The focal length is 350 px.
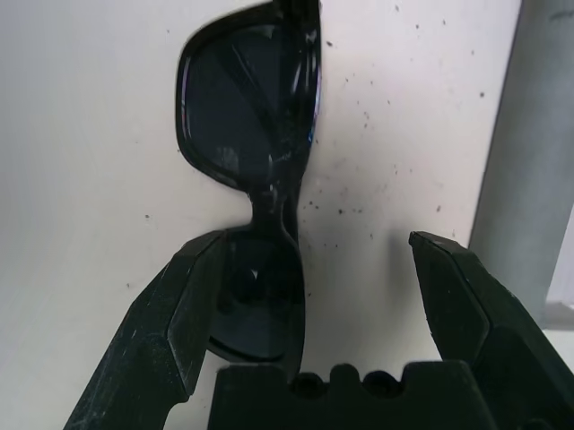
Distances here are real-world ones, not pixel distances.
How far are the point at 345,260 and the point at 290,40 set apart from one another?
9.5 centimetres

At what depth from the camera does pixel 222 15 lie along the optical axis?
0.129 metres

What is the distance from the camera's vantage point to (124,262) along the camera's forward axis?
15.4 centimetres

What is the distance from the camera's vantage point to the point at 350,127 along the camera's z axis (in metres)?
0.148

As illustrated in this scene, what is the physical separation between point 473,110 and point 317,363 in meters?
0.138

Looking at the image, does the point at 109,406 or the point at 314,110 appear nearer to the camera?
the point at 109,406

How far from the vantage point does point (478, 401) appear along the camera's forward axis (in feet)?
0.181

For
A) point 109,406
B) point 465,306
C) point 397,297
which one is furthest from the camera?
point 397,297

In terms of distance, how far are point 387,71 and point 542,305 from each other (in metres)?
0.121

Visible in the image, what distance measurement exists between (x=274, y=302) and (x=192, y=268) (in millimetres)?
58

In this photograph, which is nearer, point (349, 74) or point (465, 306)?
point (465, 306)

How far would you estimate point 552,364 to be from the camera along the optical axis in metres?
0.066

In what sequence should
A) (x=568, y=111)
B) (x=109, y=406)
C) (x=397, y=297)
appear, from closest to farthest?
(x=109, y=406), (x=568, y=111), (x=397, y=297)

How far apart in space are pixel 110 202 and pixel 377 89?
0.393 ft

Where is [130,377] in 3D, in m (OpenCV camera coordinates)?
(-0.029, 0.032, 0.068)

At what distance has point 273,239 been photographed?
0.142m

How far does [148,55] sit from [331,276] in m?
0.120

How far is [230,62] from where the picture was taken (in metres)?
0.130

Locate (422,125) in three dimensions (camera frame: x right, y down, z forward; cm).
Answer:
(6.0, -3.8, 15.1)

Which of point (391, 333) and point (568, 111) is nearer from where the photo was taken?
point (568, 111)

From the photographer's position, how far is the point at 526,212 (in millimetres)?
140

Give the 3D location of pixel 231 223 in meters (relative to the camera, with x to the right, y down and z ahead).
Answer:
(-0.021, 0.004, 0.154)

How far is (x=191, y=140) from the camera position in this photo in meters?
0.136
